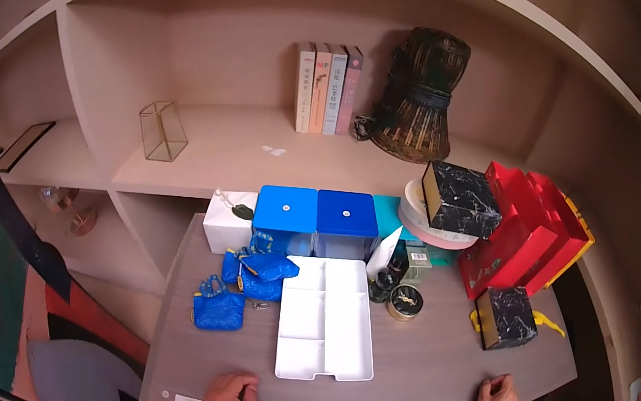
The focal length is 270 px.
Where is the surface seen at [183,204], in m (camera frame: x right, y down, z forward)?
(-0.388, 0.007, 0.708)

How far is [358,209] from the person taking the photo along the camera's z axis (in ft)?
1.820

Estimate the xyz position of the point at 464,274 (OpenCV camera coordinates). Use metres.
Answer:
(0.359, 0.178, 0.598)

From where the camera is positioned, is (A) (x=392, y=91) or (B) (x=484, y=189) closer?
(B) (x=484, y=189)

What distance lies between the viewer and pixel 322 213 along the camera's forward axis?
0.539 m

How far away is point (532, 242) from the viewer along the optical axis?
0.387 meters

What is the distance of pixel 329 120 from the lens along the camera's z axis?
0.821 meters

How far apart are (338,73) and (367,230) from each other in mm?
457

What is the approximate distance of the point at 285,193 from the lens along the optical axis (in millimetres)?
569

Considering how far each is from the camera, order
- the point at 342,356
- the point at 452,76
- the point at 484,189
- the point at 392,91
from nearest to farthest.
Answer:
the point at 342,356 < the point at 484,189 < the point at 452,76 < the point at 392,91

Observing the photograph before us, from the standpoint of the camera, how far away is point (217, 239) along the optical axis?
530mm

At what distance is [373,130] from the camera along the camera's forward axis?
2.797 ft

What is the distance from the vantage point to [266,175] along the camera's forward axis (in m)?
0.693

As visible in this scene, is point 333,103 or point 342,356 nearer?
point 342,356

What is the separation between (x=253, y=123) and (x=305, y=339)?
677 mm

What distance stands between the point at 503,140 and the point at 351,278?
0.922m

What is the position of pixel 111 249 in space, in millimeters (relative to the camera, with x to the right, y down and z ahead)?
(-1054, 230, 1073)

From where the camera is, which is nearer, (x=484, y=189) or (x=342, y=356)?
(x=342, y=356)

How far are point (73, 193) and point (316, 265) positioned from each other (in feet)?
4.176

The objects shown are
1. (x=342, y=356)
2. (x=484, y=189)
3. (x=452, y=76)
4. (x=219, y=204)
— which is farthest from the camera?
(x=452, y=76)

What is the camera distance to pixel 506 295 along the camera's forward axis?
0.492 meters

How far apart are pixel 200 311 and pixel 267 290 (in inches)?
5.47

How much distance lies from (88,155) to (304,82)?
64.4cm
